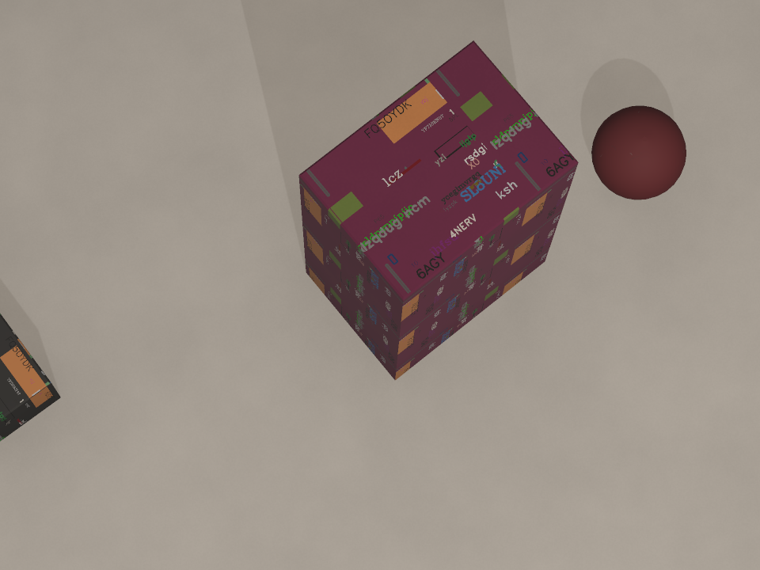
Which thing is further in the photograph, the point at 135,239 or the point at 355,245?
the point at 135,239

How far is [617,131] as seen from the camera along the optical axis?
1.046 meters

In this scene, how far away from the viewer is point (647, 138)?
1.041 meters

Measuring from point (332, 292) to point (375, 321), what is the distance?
0.052 m

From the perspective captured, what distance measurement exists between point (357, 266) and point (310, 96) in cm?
17.2

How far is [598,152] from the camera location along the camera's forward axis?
3.453ft

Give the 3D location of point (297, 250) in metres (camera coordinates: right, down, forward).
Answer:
(-0.038, -0.016, 1.071)

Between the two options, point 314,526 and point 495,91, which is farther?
point 314,526

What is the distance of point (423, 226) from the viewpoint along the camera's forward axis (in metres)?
0.907

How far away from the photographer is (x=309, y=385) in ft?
3.465

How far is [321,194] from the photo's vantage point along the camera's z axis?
909mm

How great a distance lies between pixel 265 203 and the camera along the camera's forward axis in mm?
1076

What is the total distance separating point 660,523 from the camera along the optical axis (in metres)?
1.044

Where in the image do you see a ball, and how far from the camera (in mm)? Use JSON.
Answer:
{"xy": [639, 153], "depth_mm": 1040}

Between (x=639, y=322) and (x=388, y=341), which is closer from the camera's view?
(x=388, y=341)

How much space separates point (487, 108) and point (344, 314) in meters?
0.168

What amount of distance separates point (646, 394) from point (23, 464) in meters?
0.282

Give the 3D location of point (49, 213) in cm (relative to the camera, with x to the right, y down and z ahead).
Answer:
(-15.2, -3.3, 107.3)
